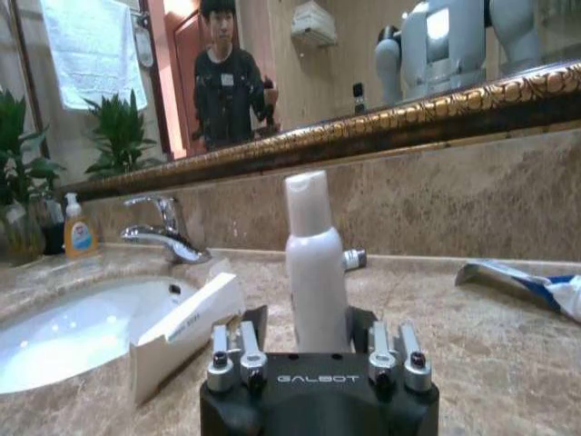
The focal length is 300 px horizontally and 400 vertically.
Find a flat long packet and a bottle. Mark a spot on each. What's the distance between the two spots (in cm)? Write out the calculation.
Flat long packet: at (182, 331), depth: about 31.1 cm
Bottle: at (314, 263), depth: about 19.3 cm
Gap in the image plane: about 14.7 cm
Depth gap = 31.1 - 19.3 = 11.8 cm
Total distance = sqrt(gap in the image plane^2 + depth gap^2) = sqrt(14.7^2 + 11.8^2) = 18.9 cm
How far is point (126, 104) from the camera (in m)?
1.301
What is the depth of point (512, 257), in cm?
38.9
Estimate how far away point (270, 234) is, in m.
0.625
